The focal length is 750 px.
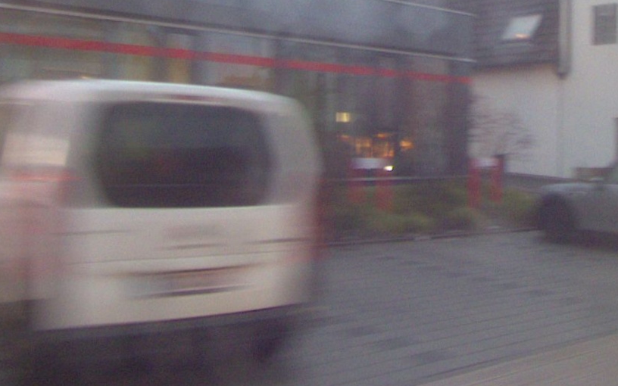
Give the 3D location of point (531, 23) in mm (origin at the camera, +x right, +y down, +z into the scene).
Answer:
(6285, -4598, 20486)

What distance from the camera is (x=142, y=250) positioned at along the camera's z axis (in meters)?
4.27

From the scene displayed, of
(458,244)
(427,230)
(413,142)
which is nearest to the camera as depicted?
(458,244)

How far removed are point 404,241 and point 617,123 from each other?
384 inches

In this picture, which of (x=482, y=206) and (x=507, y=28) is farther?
(x=507, y=28)

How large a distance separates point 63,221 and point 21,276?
1.09ft

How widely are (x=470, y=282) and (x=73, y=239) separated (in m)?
4.70

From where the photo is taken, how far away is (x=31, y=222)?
409cm

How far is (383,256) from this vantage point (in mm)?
9381

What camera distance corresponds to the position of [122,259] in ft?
14.0

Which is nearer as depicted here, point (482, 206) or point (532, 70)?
point (482, 206)

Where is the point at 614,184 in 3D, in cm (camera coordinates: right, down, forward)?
(440, -11, 1039)

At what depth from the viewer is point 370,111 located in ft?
41.6

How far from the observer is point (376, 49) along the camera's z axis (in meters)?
14.9

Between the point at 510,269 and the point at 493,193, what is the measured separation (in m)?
5.36

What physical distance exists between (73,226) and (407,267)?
5.10 meters

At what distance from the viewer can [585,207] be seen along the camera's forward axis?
1079 centimetres

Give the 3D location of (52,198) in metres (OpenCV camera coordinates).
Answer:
(-1.32, 0.02, 4.14)

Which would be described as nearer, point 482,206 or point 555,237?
point 555,237

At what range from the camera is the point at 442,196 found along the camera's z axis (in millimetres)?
13174

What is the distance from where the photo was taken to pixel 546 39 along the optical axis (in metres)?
19.5

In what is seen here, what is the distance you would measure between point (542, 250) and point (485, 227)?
6.65 feet

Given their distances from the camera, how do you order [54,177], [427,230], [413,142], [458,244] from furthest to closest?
[413,142]
[427,230]
[458,244]
[54,177]
